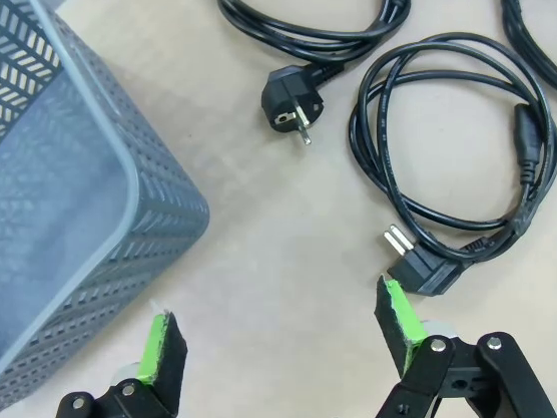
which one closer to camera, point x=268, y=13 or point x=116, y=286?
Point x=116, y=286.
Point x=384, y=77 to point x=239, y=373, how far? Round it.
24cm.
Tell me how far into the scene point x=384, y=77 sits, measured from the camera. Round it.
24cm.
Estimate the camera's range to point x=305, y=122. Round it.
22cm.
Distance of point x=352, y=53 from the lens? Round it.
23cm.
